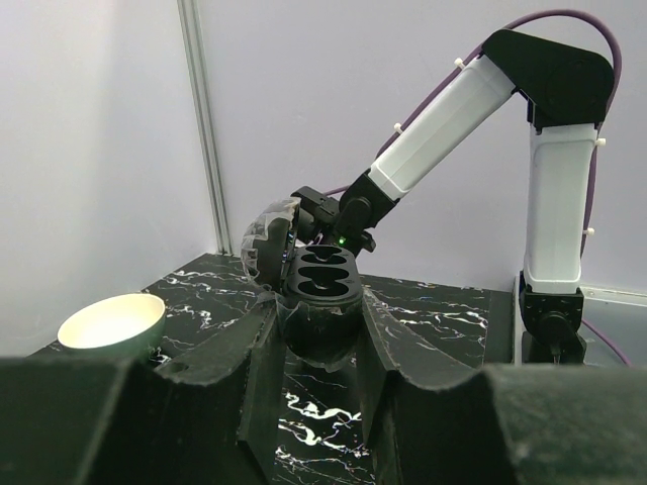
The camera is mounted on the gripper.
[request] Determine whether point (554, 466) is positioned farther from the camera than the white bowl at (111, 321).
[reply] No
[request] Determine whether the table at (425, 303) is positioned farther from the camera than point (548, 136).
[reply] Yes
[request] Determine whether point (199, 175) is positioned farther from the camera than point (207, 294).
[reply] Yes
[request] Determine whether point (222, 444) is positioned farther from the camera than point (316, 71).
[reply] No
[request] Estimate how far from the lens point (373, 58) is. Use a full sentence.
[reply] The range from the camera to point (373, 58) is 30.1 inches.
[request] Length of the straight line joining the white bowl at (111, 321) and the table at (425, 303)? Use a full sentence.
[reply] The Euclidean distance from the white bowl at (111, 321) to the table at (425, 303) measures 21.8 inches.
